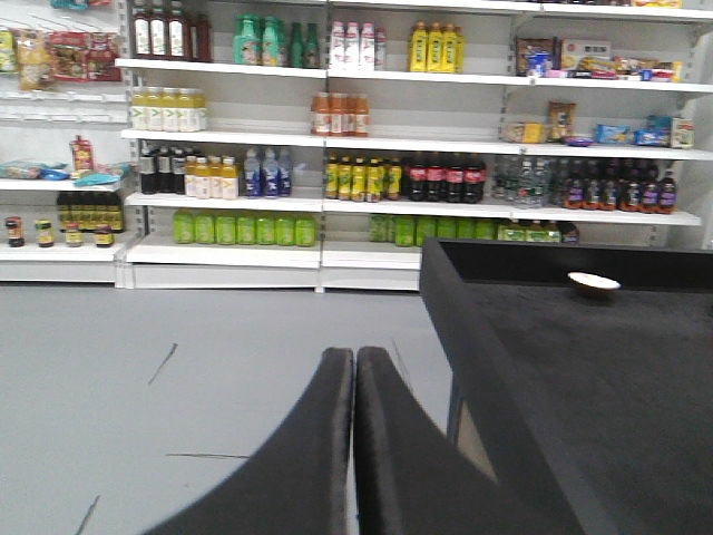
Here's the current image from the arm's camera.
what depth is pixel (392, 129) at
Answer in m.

2.80 m

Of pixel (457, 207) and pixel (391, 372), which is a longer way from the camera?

pixel (457, 207)

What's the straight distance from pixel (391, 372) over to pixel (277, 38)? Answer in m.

2.50 m

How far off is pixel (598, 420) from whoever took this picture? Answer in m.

0.60 m

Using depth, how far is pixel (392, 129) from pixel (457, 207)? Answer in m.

0.53 m

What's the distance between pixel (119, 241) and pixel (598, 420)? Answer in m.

2.57 m

